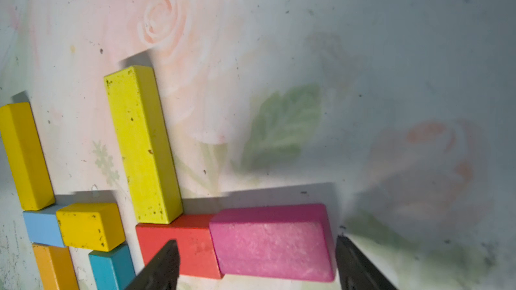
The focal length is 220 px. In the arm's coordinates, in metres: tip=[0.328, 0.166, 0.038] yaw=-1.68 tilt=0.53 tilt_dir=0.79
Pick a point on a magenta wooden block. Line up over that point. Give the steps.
Magenta wooden block: at (275, 241)
Going straight down, the gripper lands at: (260, 229)
Offset right in the image: about 0.008 m
Offset up in the image: about -0.004 m
Image right, in the arm's axes = (cos(yaw), sin(yaw)) = (cos(-1.68), sin(-1.68)) = (-0.109, -0.994)
Image up, in the arm's axes = (-sin(yaw), cos(yaw)) = (0.994, -0.109)
Move = offset right * image right + offset up * image up = 0.008 * (-0.109, -0.994) + (-0.004) * (0.994, -0.109) = (-0.005, -0.008) m
Goal = tip + move = (0.328, 0.166) + (-0.005, -0.008) = (0.323, 0.158) m
Distance to move = sqrt((-0.005)^2 + (-0.008)^2) = 0.009 m
Already lined up (within 0.02 m)? 0.009 < 0.02, so yes
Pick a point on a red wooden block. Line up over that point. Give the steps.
Red wooden block: at (189, 230)
Going straight down, the gripper lands at: (260, 229)
Offset right in the image: about -0.043 m
Offset up in the image: about -0.013 m
Image right, in the arm's axes = (cos(yaw), sin(yaw)) = (cos(-1.68), sin(-1.68)) = (-0.109, -0.994)
Image up, in the arm's axes = (-sin(yaw), cos(yaw)) = (0.994, -0.109)
Move = offset right * image right + offset up * image up = -0.043 * (-0.109, -0.994) + (-0.013) * (0.994, -0.109) = (-0.008, 0.044) m
Goal = tip + move = (0.328, 0.166) + (-0.008, 0.044) = (0.320, 0.210) m
Distance to move = sqrt((-0.008)^2 + 0.044^2) = 0.045 m
Already lined up (within 0.02 m)? 0.045 >= 0.02, so no
